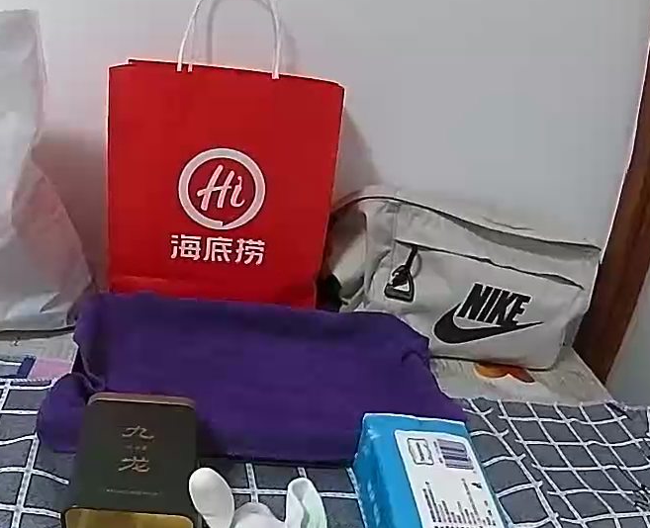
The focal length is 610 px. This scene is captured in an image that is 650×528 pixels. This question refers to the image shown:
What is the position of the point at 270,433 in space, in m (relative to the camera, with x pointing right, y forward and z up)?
(-0.040, 0.450, -0.129)

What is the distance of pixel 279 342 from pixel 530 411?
28.9 cm

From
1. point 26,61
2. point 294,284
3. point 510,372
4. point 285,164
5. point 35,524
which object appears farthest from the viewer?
point 510,372

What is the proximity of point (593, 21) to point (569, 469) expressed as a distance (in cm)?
59.1

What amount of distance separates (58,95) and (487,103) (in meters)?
0.52

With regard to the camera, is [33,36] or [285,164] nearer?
[33,36]

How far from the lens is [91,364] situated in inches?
19.44

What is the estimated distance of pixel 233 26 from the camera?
659mm

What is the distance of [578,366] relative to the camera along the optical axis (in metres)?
0.79

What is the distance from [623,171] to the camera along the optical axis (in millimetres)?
848

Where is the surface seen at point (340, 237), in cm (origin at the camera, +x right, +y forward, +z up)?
(1.9, 71.5, 3.1)

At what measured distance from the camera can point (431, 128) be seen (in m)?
0.76

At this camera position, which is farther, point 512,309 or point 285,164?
point 512,309

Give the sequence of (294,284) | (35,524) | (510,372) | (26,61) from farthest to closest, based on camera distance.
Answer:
(510,372), (294,284), (26,61), (35,524)

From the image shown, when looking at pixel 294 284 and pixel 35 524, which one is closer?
pixel 35 524

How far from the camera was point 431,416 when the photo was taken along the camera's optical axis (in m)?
0.55

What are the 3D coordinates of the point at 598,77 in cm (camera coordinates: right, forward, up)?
(39.8, 78.5, 28.2)

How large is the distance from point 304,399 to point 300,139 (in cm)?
25.4

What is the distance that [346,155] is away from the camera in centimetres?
74.7

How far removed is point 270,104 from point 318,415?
0.30m

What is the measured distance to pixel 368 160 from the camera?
29.73 inches

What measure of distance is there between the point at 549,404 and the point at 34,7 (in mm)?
727

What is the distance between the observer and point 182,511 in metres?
0.32
